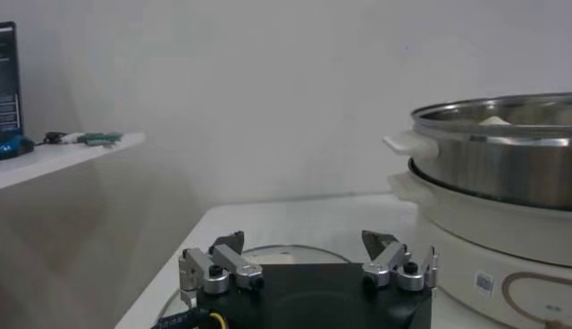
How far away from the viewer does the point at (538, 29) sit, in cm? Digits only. 58.6
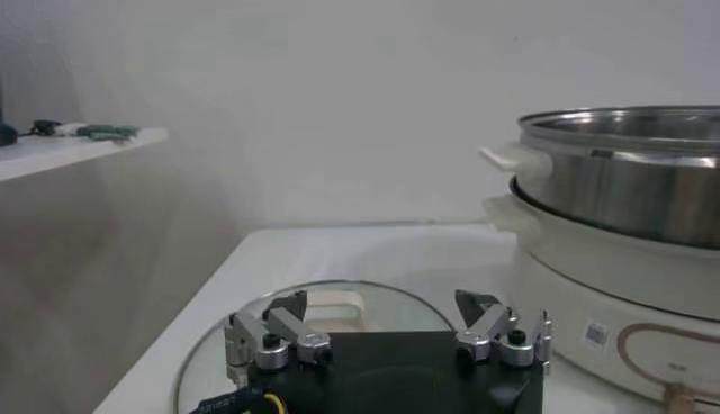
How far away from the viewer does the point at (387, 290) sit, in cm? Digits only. 48.5
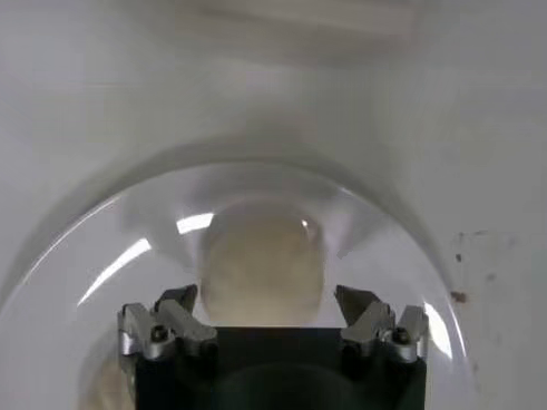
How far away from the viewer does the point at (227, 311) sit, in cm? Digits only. 25.0
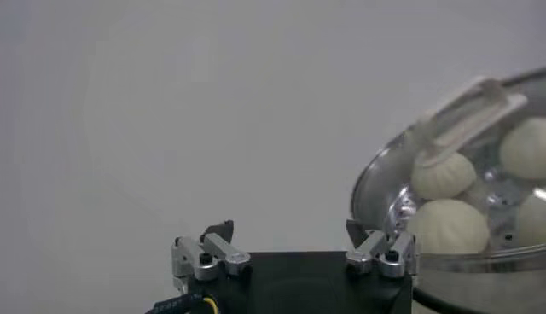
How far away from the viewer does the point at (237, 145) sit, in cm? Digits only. 55.9
